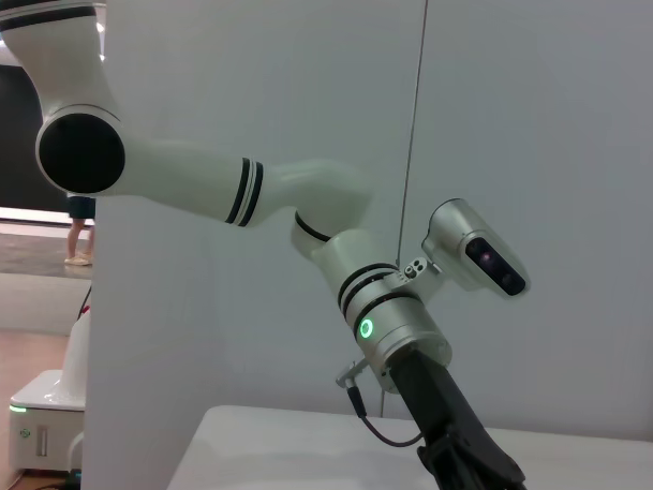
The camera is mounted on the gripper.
point [35, 449] z-depth: 2.141 m
distance point [15, 436] to point [516, 391]: 1.835 m
point [15, 436] distance from lens: 2.130 m
3D distance between point [35, 449] and point [631, 398]: 1.913 m
depth to point [649, 12]: 0.796 m
depth reading for point [181, 29]: 0.798 m
